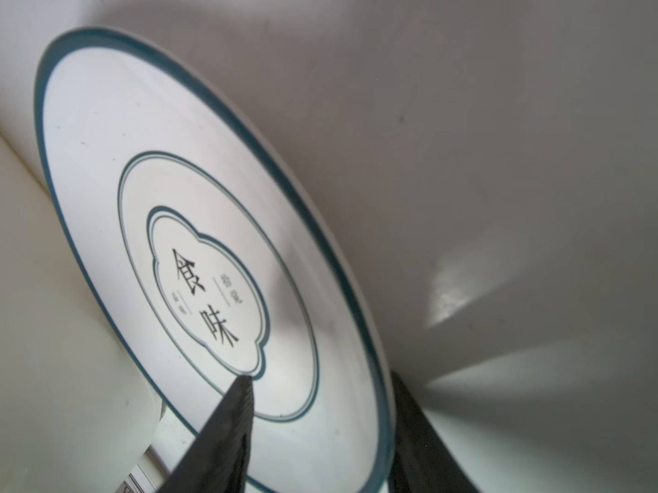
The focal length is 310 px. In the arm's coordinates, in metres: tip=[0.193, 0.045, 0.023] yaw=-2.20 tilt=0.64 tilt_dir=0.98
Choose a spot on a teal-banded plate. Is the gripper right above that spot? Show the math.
Teal-banded plate: pixel (222, 281)
Where the gripper would land: (316, 387)
Error right in the image ≈ -0.040 m
Error up in the image ≈ 0.019 m
Image right, in the arm's axes = (cos(yaw), sin(yaw)) = (cos(-2.20), sin(-2.20)) = (-0.589, -0.808)
Image up, in the arm's axes = (-sin(yaw), cos(yaw)) = (0.808, -0.589)
Move = error right × image right + error up × image up = -0.040 × (-0.589, -0.808) + 0.019 × (0.808, -0.589) = (0.039, 0.021) m
Target = tip + move = (0.193, 0.045) + (0.039, 0.021) = (0.232, 0.066) m
Distance to move = √(0.039² + 0.021²) = 0.044 m
Lined up (within 0.02 m)? 0.044 ≥ 0.02, so no
